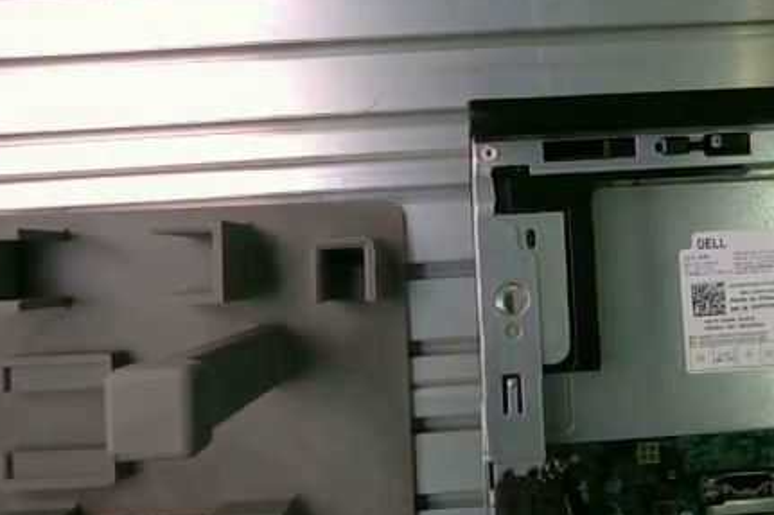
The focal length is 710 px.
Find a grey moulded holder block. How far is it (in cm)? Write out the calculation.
Location: (239, 270)
Opposite edges: (209, 222), (220, 304)
Size in the image = sqrt((220 - 209)^2 + (304 - 222)^2) = 83 px
Actual size: about 3.8 cm
Depth = focal length * actual size / size in the image = 710 * 3.8 / 83 = 32.5 cm
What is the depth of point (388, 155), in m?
0.37
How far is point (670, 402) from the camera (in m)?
0.21
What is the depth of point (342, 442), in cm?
36.0
